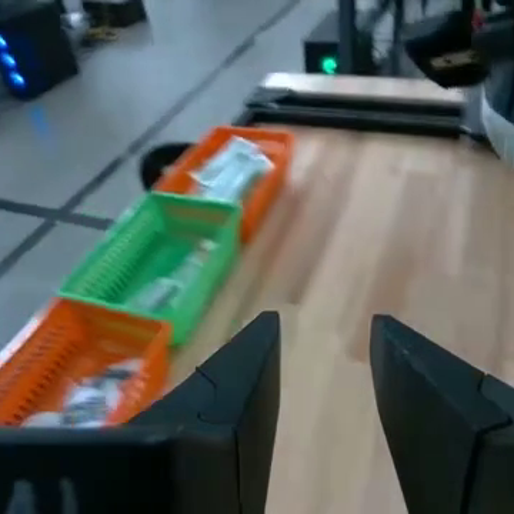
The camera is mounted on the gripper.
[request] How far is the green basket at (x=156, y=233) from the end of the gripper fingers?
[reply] 41.4 centimeters.
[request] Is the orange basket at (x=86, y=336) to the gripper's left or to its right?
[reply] Pretty sure it's left.
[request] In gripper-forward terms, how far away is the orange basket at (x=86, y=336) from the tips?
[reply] About 25.7 centimeters along the axis.
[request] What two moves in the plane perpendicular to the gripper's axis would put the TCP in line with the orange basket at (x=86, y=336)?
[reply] Go 18.9 centimeters left and 14.3 centimeters down.
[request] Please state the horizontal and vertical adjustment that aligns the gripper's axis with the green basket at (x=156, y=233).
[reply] The gripper should go 15.5 centimeters left and 8.5 centimeters down.
